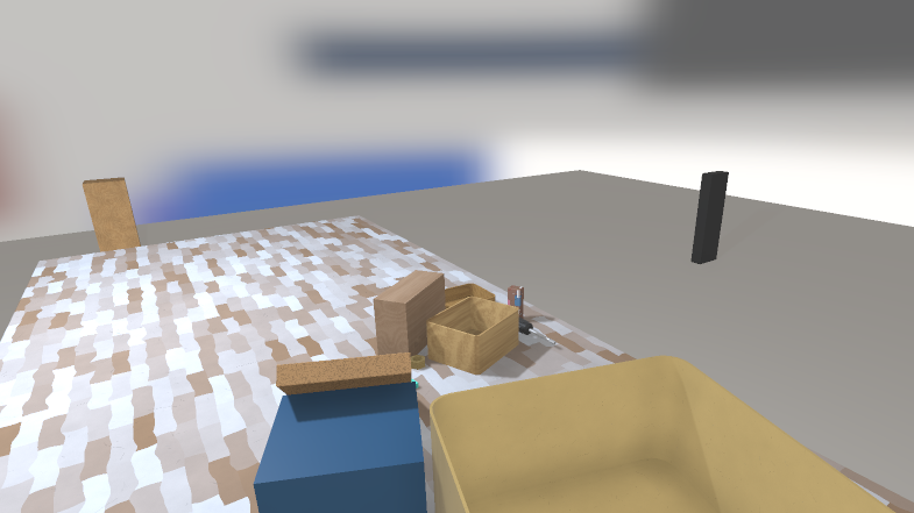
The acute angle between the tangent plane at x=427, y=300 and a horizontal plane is 90 deg.
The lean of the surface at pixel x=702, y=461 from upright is 0 deg.
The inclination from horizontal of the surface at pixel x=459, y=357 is 90 deg.
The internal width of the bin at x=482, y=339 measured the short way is 7.9 centimetres.
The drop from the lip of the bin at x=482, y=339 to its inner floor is 5.1 centimetres.
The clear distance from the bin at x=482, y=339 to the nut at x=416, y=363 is 1.0 centimetres.
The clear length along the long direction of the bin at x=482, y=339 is 9.9 centimetres.
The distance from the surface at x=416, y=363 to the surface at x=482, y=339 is 9.3 centimetres.
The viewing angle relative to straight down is 72 deg.
